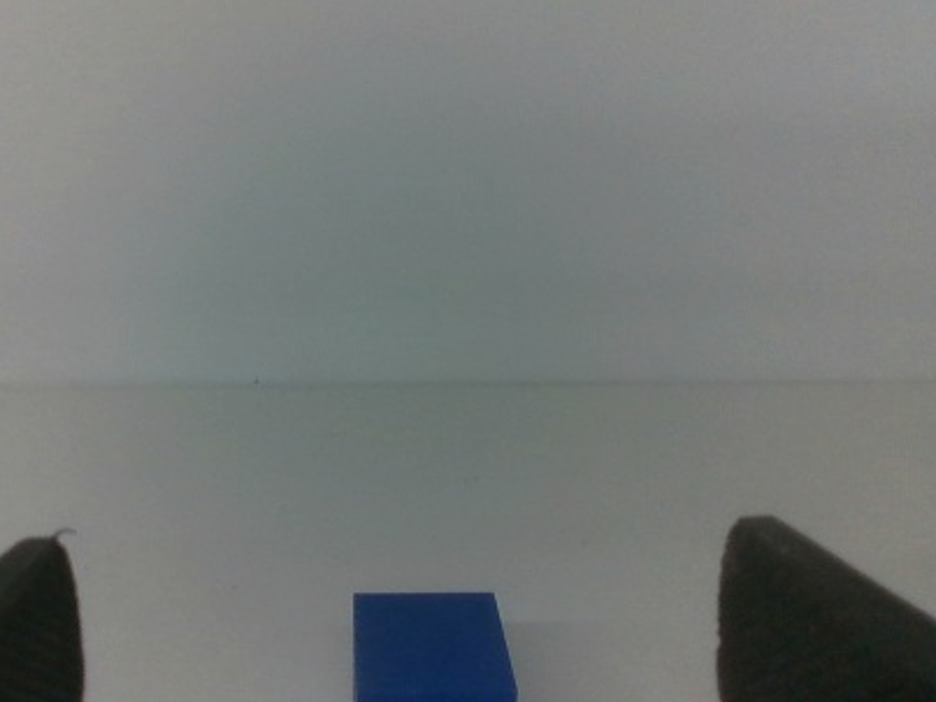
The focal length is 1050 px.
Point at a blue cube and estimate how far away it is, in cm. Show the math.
Location: (435, 675)
Endpoints: (356, 672), (512, 672)
Size in the image = 512 - 356 = 156 px
Real size: about 4.9 cm
Depth = focal length * real size / size in the image = 1050 * 4.9 / 156 = 33.0 cm
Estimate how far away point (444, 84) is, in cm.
58.0
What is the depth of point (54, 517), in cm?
51.1
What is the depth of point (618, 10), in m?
0.566
